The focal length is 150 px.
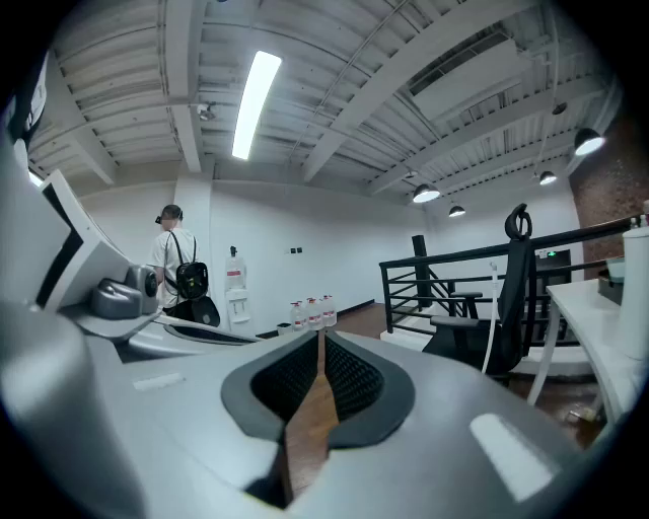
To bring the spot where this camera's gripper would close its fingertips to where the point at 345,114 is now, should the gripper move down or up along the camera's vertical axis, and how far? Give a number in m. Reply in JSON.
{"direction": "up", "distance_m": 1.909}

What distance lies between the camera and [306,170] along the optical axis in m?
2.601

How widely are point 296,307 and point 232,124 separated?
2.822 metres

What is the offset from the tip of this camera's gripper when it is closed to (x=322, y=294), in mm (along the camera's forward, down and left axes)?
(2705, 654, -21)

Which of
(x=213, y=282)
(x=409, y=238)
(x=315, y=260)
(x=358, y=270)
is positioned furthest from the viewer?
(x=409, y=238)

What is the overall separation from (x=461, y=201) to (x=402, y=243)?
2.931 meters

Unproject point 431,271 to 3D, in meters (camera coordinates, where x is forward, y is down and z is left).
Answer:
(2.425, 0.263, -1.969)

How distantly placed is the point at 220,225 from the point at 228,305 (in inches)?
47.29

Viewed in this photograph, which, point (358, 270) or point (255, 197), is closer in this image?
point (255, 197)

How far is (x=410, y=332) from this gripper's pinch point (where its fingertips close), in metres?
2.039

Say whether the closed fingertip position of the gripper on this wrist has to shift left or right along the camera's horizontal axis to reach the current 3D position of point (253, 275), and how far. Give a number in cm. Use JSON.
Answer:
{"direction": "left", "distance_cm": 107.2}

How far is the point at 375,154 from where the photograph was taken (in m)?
2.627

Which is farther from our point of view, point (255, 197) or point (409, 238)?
point (409, 238)

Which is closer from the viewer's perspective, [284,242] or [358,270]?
[284,242]

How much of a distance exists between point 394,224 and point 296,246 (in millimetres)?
2927

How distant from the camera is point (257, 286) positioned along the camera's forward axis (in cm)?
228.1

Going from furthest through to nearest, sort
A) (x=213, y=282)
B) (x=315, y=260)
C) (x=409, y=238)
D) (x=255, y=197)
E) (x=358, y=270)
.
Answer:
(x=409, y=238)
(x=358, y=270)
(x=315, y=260)
(x=255, y=197)
(x=213, y=282)

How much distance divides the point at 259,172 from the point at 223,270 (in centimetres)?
175.1

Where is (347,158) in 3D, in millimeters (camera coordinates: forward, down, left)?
(2699, -1925, -493)

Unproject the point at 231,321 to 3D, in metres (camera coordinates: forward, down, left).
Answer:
(1.826, 0.890, 1.232)

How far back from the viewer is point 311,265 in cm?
276.6

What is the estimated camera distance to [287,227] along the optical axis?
8.586ft

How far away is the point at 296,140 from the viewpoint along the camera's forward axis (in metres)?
2.050

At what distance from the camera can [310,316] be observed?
2444 mm

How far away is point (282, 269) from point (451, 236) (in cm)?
562.9

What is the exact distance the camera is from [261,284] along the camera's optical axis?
231.4 cm

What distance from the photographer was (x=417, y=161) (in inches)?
99.54
